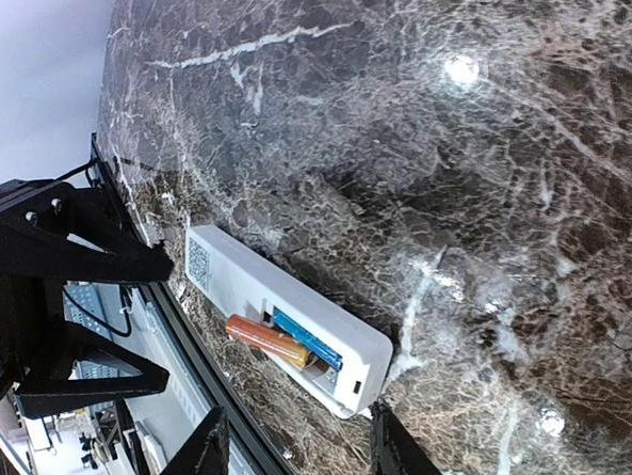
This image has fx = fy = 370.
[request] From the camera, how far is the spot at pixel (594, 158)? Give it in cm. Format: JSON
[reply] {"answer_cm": 7.8}
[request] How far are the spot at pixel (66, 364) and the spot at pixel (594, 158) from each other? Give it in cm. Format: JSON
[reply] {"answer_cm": 23.9}
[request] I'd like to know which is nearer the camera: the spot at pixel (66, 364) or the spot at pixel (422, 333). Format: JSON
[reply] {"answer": "spot at pixel (422, 333)"}
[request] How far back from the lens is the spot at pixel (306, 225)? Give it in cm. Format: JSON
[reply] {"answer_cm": 16.8}
